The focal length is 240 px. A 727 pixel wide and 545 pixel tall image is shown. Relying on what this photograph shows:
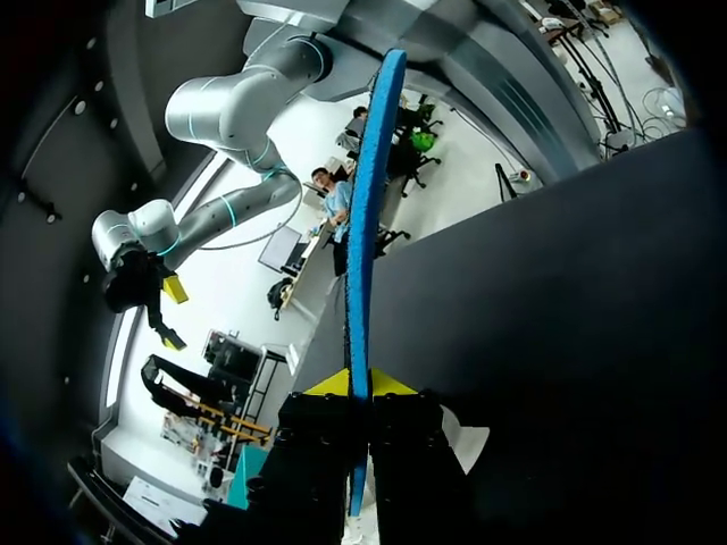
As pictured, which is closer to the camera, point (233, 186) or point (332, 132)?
point (233, 186)

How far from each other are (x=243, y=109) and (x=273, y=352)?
2888 millimetres

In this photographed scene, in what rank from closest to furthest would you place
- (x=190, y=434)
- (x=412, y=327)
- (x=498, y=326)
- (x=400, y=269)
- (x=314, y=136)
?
(x=498, y=326)
(x=412, y=327)
(x=400, y=269)
(x=190, y=434)
(x=314, y=136)

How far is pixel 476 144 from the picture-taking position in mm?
1933

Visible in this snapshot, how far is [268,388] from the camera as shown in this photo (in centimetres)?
274.2

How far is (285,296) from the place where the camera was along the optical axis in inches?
100.99

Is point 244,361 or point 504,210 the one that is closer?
point 504,210

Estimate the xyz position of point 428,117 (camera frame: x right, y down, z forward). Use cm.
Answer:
(126.5, -303.7, 365.3)

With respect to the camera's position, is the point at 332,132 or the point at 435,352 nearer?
the point at 435,352

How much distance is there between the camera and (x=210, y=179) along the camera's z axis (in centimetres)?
271.4

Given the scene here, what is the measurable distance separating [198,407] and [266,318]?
144.4 cm

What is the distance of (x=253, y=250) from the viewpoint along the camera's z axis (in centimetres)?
293.6

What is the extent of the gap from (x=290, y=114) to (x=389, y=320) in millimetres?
4399

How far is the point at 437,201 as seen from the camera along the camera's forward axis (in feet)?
7.14

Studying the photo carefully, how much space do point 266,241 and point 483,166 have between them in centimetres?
270.2

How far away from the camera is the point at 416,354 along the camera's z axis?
0.35 meters

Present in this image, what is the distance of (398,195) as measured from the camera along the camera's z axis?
10.822ft

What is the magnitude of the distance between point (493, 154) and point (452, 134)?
1.26 metres

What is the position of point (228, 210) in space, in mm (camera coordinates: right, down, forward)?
(-374, -192, 583)

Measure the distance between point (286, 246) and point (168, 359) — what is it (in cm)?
225.1

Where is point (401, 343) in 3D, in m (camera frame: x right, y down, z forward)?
(0.068, 0.111, 0.397)

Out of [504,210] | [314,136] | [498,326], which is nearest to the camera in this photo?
[498,326]

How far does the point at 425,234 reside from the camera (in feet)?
6.99
